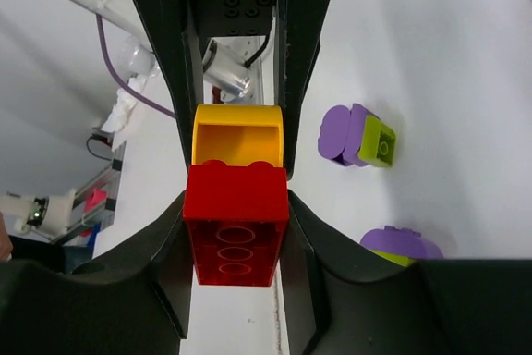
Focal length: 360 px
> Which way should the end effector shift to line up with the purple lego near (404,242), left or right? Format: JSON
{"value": "right"}
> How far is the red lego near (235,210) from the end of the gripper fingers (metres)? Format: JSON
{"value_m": 0.041}
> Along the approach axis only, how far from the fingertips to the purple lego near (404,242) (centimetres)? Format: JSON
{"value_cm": 5.5}
